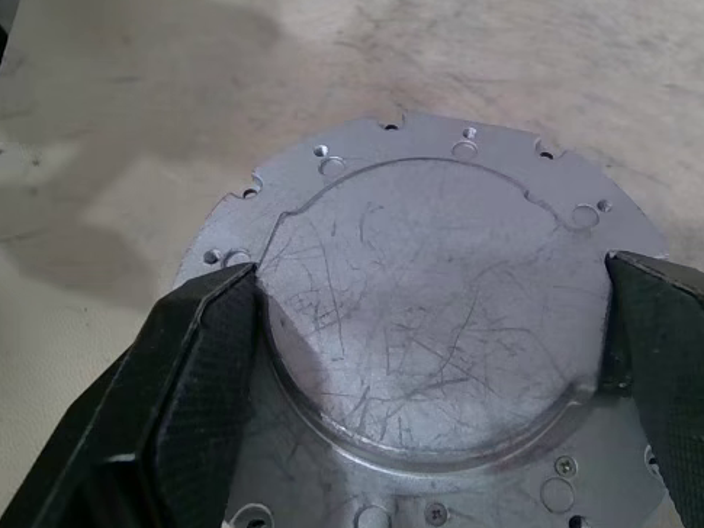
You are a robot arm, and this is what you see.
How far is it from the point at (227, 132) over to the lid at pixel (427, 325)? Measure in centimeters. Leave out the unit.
10.2

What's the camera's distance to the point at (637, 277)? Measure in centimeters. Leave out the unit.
8.9

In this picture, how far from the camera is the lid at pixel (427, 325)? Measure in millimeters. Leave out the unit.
92

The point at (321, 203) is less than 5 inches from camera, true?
Yes.

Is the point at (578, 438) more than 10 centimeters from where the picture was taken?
No.

